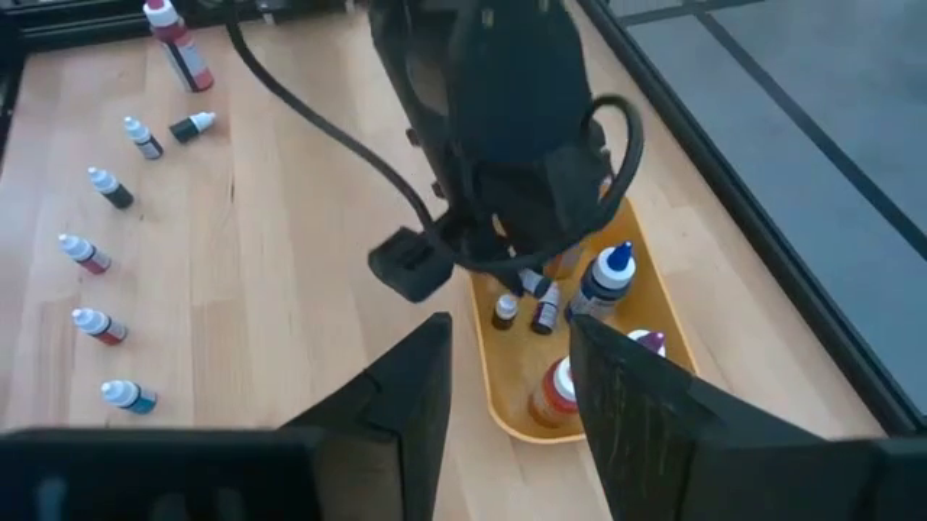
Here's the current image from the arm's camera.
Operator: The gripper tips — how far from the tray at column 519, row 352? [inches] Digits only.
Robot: 11.7
